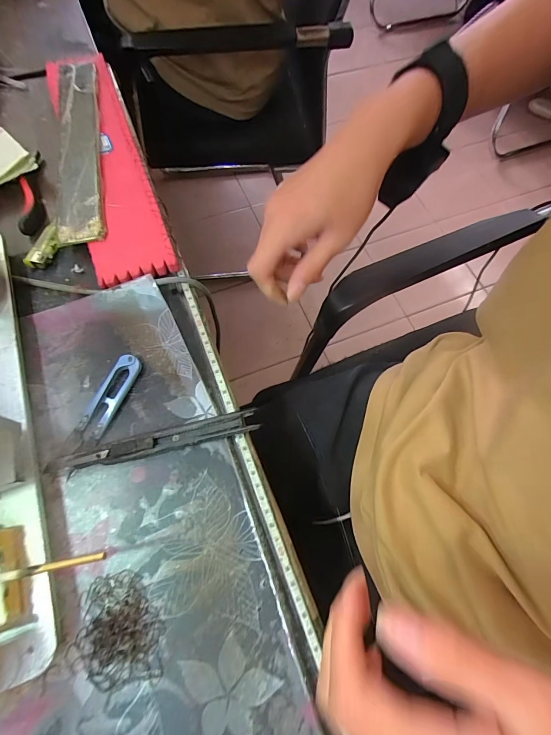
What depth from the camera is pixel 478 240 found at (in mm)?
403

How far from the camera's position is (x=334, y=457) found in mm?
368

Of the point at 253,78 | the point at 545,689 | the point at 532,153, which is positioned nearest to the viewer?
the point at 545,689

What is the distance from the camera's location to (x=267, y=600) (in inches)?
9.42

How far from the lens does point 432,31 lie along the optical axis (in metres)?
1.545

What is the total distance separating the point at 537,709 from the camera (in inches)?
5.13

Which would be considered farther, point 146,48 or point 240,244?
point 240,244

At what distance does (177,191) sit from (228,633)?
1.266 meters

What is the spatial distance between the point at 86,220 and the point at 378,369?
1.213ft

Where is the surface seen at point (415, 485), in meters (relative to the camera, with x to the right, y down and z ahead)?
(0.131, 0.110, 0.325)

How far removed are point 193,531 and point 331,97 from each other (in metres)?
1.654

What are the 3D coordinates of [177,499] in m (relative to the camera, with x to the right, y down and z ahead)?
(-0.073, 0.099, 0.260)

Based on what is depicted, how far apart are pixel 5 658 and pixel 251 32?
74.3cm

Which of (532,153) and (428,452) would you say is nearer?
(428,452)

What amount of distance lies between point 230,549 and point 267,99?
765 millimetres

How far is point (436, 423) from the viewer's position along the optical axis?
341 mm

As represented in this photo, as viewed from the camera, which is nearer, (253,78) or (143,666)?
(143,666)

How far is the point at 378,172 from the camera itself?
26.5 centimetres

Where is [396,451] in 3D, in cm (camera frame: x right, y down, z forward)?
(11.9, 8.2, 34.2)

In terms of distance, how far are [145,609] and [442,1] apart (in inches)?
95.06

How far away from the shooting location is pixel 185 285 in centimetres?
33.0

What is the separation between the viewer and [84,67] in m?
0.408

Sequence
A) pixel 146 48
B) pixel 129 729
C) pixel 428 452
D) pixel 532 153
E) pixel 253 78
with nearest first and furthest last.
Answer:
pixel 129 729
pixel 428 452
pixel 146 48
pixel 253 78
pixel 532 153
